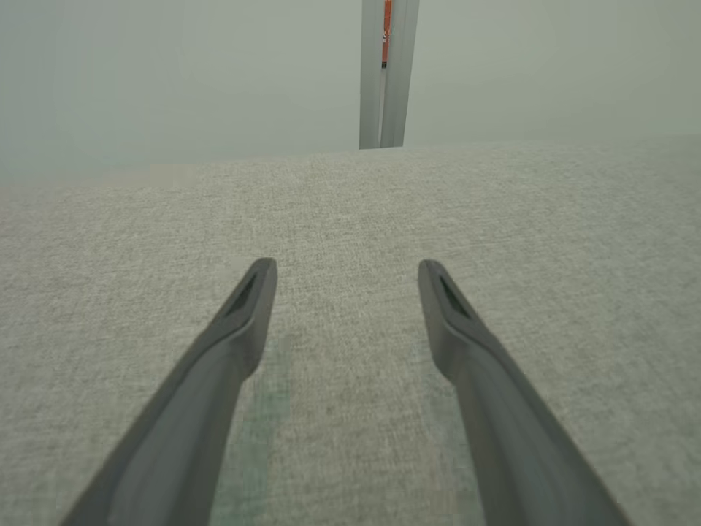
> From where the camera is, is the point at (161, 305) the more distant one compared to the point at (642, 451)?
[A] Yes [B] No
[A] Yes
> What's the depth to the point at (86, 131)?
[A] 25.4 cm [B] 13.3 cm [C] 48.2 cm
[C] 48.2 cm
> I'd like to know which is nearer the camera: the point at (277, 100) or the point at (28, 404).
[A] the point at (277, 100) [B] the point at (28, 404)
[B] the point at (28, 404)
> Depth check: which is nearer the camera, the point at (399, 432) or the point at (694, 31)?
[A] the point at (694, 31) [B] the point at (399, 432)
[B] the point at (399, 432)
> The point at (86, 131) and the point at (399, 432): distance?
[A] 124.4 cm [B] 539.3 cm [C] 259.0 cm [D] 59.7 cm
[D] 59.7 cm
